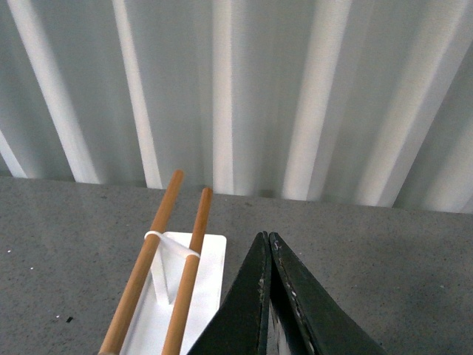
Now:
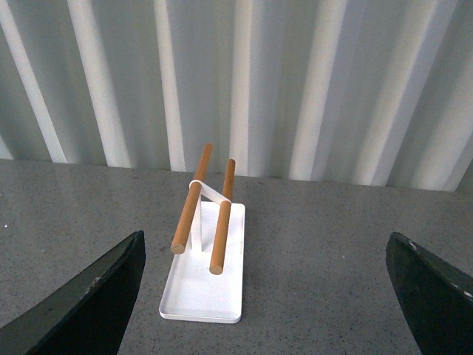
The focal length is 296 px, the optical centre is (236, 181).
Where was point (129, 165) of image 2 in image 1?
[98, 181]
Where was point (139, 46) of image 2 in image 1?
[98, 44]
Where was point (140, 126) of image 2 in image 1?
[109, 137]
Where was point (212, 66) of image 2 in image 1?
[188, 68]
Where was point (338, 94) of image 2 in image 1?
[341, 103]
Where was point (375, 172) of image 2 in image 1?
[382, 191]
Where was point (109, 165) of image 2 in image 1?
[76, 180]
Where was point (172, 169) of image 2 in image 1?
[148, 186]
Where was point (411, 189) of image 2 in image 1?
[423, 211]
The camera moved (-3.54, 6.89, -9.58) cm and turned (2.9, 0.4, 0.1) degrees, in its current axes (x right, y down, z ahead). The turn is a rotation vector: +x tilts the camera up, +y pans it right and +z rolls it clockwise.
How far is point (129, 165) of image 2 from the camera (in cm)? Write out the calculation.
Same point in image 1: (98, 181)
Lens distortion: small
Without the rotation = (98, 181) rotated by (-2.9, -0.4, -0.1) degrees = (95, 196)
Parallax in x = 95 - 129 = -34 px
Pixels from centre = 95 - 236 = -141 px
Depth = (focal length × move right - pixels from centre × move ahead) / parallax = (296 × (-3.54) - (-141) × (-9.58)) / (-34) = (-1047.84 - 1350.78) / (-34) = -2398.62 / (-34) = 70.5 cm
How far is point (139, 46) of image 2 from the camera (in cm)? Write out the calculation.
Same point in image 1: (98, 44)
Lens distortion: small
Without the rotation = (98, 44) rotated by (-2.9, -0.4, -0.1) degrees = (98, 62)
Parallax in x = 98 - 139 = -41 px
Pixels from centre = 98 - 236 = -138 px
Depth = (focal length × move right - pixels from centre × move ahead) / parallax = (296 × (-3.54) - (-138) × (-9.58)) / (-41) = (-1047.84 - 1322.04) / (-41) = -2369.88 / (-41) = 57.8 cm
